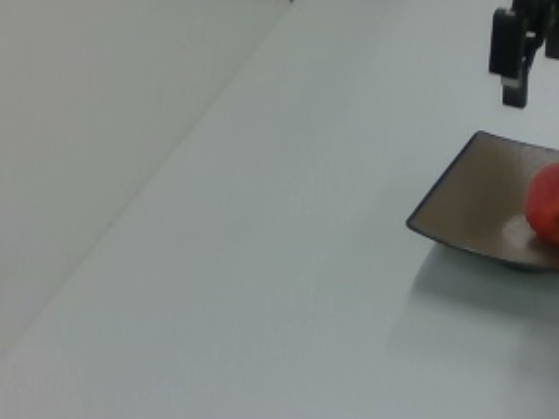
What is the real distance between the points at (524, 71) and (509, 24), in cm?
5.4
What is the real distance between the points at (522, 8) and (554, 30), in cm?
11.4
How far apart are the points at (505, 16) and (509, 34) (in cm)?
1.5
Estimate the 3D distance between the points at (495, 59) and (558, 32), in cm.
12.1
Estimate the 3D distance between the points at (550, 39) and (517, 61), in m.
0.124
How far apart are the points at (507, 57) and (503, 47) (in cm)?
3.4
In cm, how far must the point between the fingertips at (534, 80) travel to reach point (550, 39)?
4.8
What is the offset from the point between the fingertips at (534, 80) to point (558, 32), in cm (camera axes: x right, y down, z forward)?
2.4, -4.7, 0.7
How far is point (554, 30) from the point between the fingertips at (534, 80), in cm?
5.4
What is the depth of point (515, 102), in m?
1.073
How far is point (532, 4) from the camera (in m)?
1.024
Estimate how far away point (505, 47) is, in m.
1.025
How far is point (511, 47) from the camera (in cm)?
102.2
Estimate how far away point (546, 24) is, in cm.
104.4
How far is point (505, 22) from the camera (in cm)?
101.4
